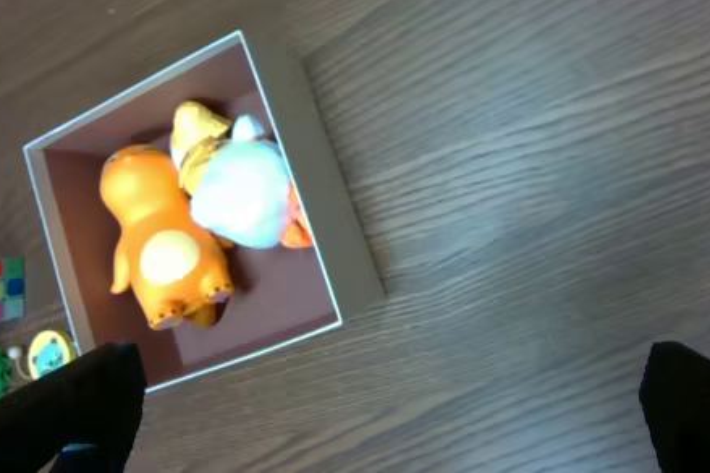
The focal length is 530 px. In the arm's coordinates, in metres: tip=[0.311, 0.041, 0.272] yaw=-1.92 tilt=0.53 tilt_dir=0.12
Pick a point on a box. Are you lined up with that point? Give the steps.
Box: pixel (309, 287)
Where the gripper would land: (492, 244)
Offset right in the picture ≈ -0.139 m
Offset up in the picture ≈ -0.036 m
Picture right, in the arm's axes = (cos(yaw), sin(yaw)) = (cos(-1.92), sin(-1.92)) = (-0.342, -0.940)
Picture up, in the arm's axes = (-sin(yaw), cos(yaw)) = (0.940, -0.342)
Move = offset right × picture right + offset up × picture up = -0.139 × (-0.342, -0.940) + (-0.036) × (0.940, -0.342) = (0.014, 0.143) m
New position = tip + move = (0.311, 0.041) + (0.014, 0.143) = (0.325, 0.184) m
Distance to move = √(0.014² + 0.143²) = 0.144 m
Lined up (within 0.02 m)? 0.144 ≥ 0.02, so no
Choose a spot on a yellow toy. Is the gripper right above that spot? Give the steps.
Yellow toy: pixel (169, 259)
Where the gripper would land: (492, 244)
Offset right in the picture ≈ -0.219 m
Offset up in the picture ≈ -0.010 m
Picture right, in the arm's axes = (cos(yaw), sin(yaw)) = (cos(-1.92), sin(-1.92)) = (-0.342, -0.940)
Picture up, in the arm's axes = (-sin(yaw), cos(yaw)) = (0.940, -0.342)
Move = offset right × picture right + offset up × picture up = -0.219 × (-0.342, -0.940) + (-0.010) × (0.940, -0.342) = (0.065, 0.209) m
New position = tip + move = (0.311, 0.041) + (0.065, 0.209) = (0.376, 0.250) m
Distance to move = √(0.065² + 0.209²) = 0.219 m
Lined up (within 0.02 m)? 0.219 ≥ 0.02, so no
